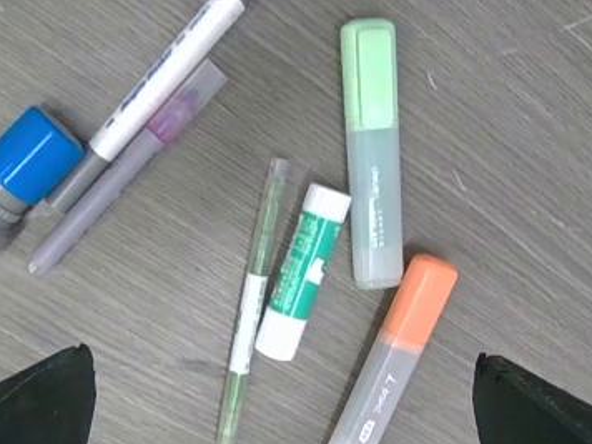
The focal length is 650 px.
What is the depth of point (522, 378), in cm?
12.3
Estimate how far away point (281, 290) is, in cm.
29.4
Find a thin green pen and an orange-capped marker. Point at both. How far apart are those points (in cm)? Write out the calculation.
Thin green pen: pixel (263, 241), depth ≈ 29.6 cm
Orange-capped marker: pixel (426, 290), depth ≈ 30.3 cm
Difference across the image ≈ 7.9 cm
Depth difference = 30.3 − 29.6 = 0.7 cm
Total distance = √(difference across the image² + depth difference²) = √(7.9² + 0.7²) = 7.9 cm
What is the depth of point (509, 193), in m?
0.316
